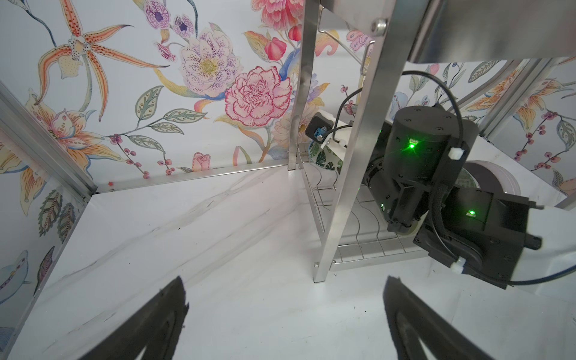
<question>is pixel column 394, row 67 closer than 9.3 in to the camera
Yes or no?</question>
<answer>yes</answer>
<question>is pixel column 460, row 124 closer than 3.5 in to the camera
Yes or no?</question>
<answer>no</answer>
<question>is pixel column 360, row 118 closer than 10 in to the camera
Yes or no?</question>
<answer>yes</answer>
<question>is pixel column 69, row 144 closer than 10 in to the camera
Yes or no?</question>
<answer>no</answer>
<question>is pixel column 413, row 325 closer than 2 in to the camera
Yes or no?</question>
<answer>no</answer>
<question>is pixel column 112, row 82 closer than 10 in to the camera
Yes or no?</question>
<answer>no</answer>
